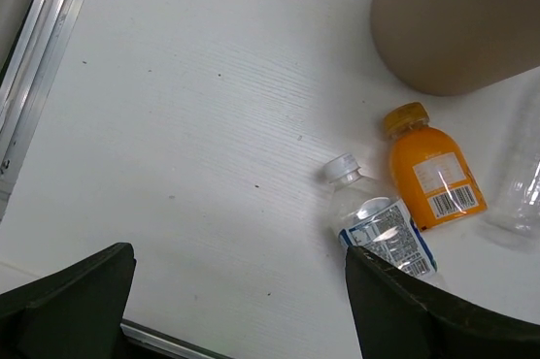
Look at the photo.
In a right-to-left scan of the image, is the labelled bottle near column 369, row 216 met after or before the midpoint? Before
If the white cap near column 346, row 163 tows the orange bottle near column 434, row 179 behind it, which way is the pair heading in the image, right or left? Left
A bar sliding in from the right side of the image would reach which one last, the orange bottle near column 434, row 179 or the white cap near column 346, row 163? The white cap
